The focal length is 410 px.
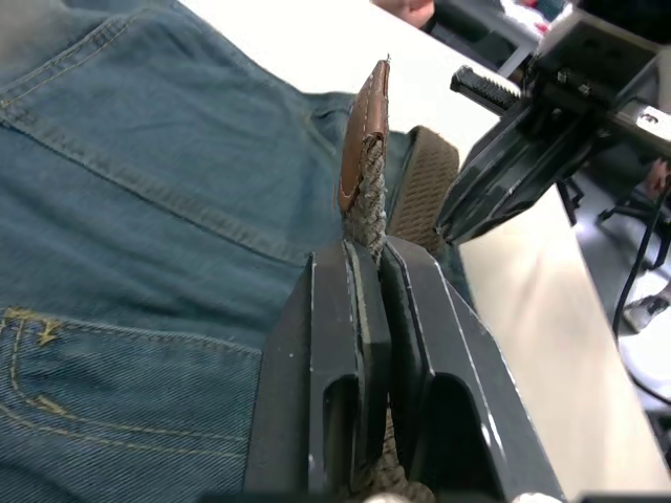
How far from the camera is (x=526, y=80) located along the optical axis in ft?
0.58

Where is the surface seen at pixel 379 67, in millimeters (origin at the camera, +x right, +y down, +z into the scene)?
(10, -41, 92)

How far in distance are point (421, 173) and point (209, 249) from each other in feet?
0.47

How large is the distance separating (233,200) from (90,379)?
4.64 inches

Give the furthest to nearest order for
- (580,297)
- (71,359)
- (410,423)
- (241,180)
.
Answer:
(580,297) → (241,180) → (71,359) → (410,423)

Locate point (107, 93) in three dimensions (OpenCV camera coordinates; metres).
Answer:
(-0.131, -0.091, 0.238)

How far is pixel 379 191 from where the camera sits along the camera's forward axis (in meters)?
0.08

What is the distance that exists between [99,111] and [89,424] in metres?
0.17

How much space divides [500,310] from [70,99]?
288mm

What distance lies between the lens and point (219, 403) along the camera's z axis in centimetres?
15.6

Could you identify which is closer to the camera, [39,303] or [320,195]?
[39,303]

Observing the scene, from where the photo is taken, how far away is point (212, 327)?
175mm

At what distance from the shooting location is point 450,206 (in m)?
0.16

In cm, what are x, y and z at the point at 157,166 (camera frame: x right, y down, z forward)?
(-9.5, -4.5, 22.2)

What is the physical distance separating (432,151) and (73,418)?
246mm

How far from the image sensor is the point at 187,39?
29.0 centimetres

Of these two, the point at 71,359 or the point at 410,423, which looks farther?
the point at 71,359

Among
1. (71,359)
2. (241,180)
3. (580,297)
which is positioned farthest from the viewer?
(580,297)

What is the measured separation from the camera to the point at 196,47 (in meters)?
0.29

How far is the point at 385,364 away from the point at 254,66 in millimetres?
302

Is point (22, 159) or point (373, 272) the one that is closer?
point (373, 272)

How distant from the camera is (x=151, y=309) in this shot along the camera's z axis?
0.17m

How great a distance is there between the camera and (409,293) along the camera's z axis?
0.222 feet
